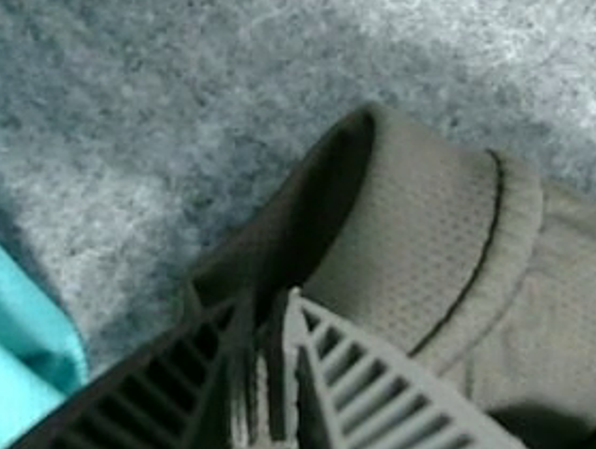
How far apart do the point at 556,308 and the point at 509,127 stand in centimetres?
3.0

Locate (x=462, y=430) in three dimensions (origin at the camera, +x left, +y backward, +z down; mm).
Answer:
(-16, -98, 20)

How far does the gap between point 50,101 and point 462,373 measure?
0.067 m

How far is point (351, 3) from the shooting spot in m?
0.139

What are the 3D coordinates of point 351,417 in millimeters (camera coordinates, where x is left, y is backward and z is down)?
(-5, -101, 20)

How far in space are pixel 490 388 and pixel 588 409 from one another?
0.015m

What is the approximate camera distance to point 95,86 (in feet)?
0.439

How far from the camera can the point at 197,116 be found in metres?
0.137

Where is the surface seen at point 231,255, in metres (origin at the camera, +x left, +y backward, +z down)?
(0.009, -0.129, 0.004)

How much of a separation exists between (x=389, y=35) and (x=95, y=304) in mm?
57

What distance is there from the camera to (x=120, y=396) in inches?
4.04

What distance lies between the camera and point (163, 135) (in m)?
0.137

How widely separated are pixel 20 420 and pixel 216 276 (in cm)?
3.0

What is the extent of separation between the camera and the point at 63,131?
0.134 m

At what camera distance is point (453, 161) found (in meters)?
0.125

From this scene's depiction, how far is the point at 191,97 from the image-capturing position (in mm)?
136

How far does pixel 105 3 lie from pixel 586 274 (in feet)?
0.245

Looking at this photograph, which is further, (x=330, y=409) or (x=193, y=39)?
(x=193, y=39)

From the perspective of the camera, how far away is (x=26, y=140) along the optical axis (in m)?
0.133

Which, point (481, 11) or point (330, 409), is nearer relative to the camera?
point (330, 409)
